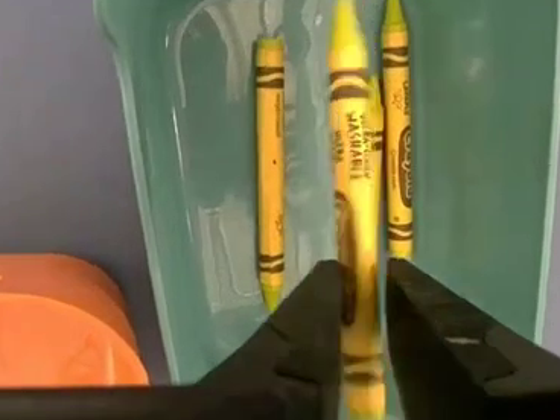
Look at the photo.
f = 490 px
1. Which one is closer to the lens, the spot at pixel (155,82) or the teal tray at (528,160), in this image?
The teal tray at (528,160).
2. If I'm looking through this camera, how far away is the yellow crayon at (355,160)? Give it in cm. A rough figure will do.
Roughly 11 cm.
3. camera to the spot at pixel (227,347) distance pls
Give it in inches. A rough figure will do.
Roughly 7 in.
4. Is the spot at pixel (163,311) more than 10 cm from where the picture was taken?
Yes.
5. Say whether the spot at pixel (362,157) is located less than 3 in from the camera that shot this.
No.
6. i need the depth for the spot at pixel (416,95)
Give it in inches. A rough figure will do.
Roughly 6 in.
